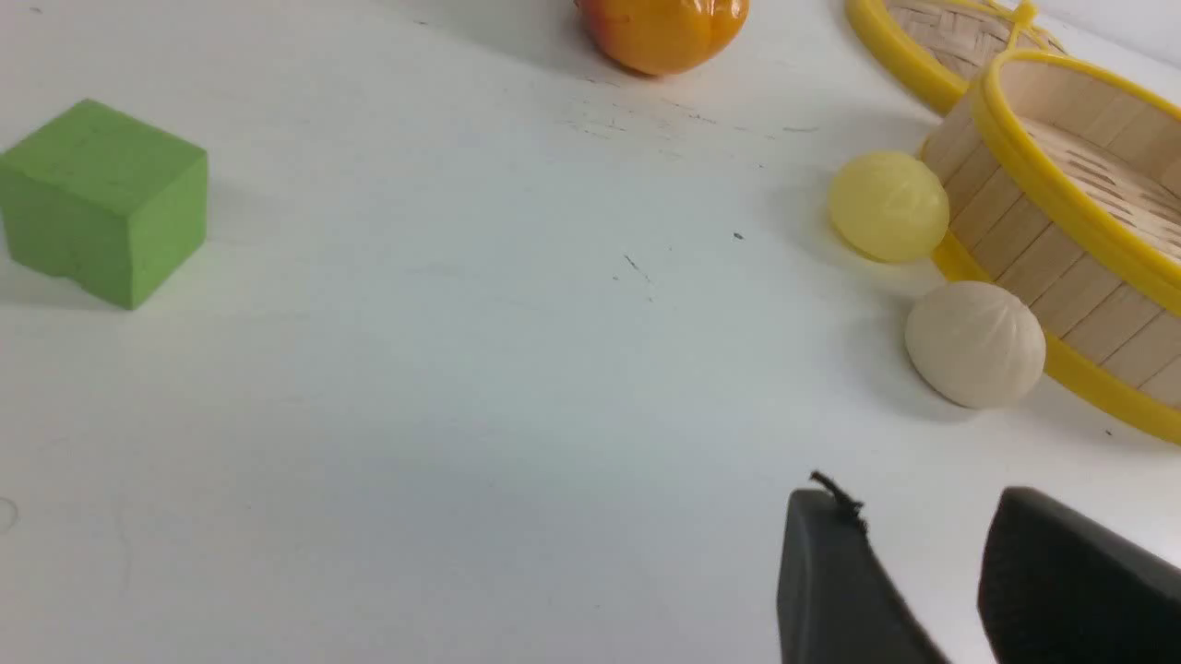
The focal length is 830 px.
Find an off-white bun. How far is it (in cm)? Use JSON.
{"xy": [973, 330], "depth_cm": 31.1}
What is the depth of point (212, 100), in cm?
28.9
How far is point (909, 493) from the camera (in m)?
0.283
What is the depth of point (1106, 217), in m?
0.337
